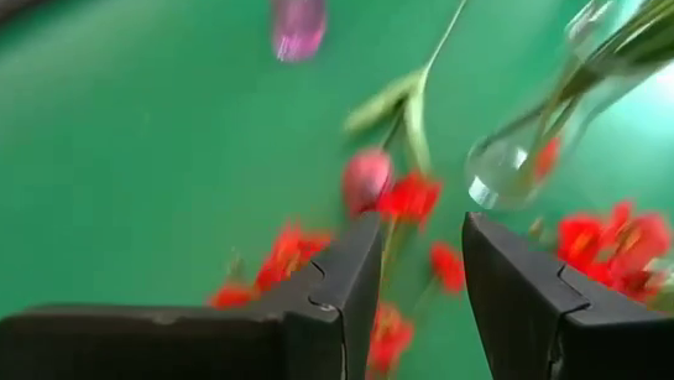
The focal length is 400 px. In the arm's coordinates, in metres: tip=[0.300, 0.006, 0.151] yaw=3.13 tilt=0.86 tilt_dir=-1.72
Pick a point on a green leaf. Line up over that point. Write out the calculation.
Green leaf: pixel (376, 108)
Spot straight below the gripper: (348, 315)
Error right in the picture ≈ 0.016 m
Error up in the picture ≈ 0.156 m
Picture right, in the arm's axes = (cos(yaw), sin(yaw)) = (cos(3.13), sin(3.13)) = (-1.000, 0.012)
Picture up, in the arm's axes = (-sin(yaw), cos(yaw)) = (-0.012, -1.000)
Move = error right × picture right + error up × picture up = 0.016 × (-1.000, 0.012) + 0.156 × (-0.012, -1.000) = (-0.018, -0.156) m
Goal = tip + move = (0.300, 0.006) + (-0.018, -0.156) = (0.282, -0.150) m
Distance to move = √((-0.018)² + (-0.156)²) = 0.157 m
Lined up to begin with (within 0.02 m)? 0.157 ≥ 0.02, so no
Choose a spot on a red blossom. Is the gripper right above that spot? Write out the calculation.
Red blossom: pixel (445, 258)
Spot straight below the gripper: (348, 315)
Error right in the picture ≈ 0.062 m
Error up in the picture ≈ 0.035 m
Picture right, in the arm's axes = (cos(yaw), sin(yaw)) = (cos(3.13), sin(3.13)) = (-1.000, 0.012)
Picture up, in the arm's axes = (-sin(yaw), cos(yaw)) = (-0.012, -1.000)
Move = error right × picture right + error up × picture up = 0.062 × (-1.000, 0.012) + 0.035 × (-0.012, -1.000) = (-0.062, -0.034) m
Goal = tip + move = (0.300, 0.006) + (-0.062, -0.034) = (0.238, -0.028) m
Distance to move = √((-0.062)² + (-0.034)²) = 0.071 m
Lined up (within 0.02 m)? 0.071 ≥ 0.02, so no
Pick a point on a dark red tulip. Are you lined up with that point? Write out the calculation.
Dark red tulip: pixel (367, 176)
Spot straight below the gripper: (348, 315)
Error right in the picture ≈ 0.007 m
Error up in the picture ≈ 0.086 m
Picture right, in the arm's axes = (cos(yaw), sin(yaw)) = (cos(3.13), sin(3.13)) = (-1.000, 0.012)
Picture up, in the arm's axes = (-sin(yaw), cos(yaw)) = (-0.012, -1.000)
Move = error right × picture right + error up × picture up = 0.007 × (-1.000, 0.012) + 0.086 × (-0.012, -1.000) = (-0.008, -0.086) m
Goal = tip + move = (0.300, 0.006) + (-0.008, -0.086) = (0.292, -0.080) m
Distance to move = √((-0.008)² + (-0.086)²) = 0.086 m
Lined up (within 0.02 m)? 0.086 ≥ 0.02, so no
